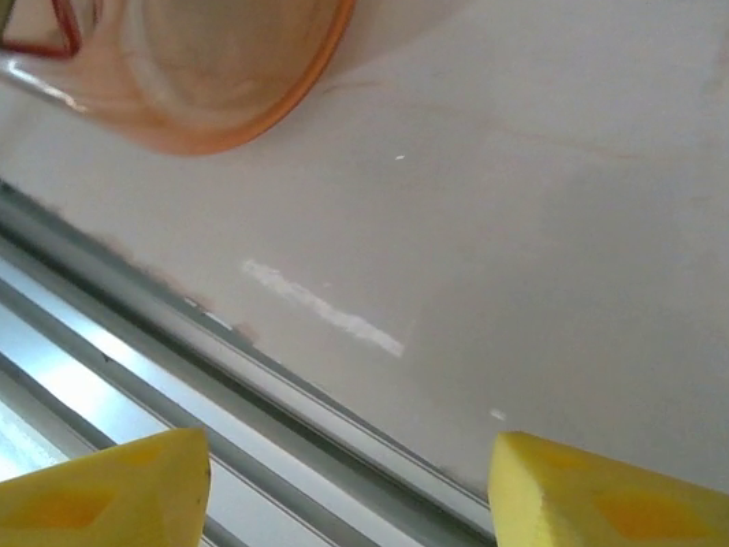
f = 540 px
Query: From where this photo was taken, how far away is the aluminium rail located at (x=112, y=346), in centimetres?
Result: 19
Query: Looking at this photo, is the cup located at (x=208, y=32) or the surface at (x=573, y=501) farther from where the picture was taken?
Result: cup located at (x=208, y=32)
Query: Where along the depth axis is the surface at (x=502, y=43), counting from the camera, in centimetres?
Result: 13
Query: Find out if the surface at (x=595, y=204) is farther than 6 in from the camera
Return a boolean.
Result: false
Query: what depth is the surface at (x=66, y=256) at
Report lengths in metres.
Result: 0.19
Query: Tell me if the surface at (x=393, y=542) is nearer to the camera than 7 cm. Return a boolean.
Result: false
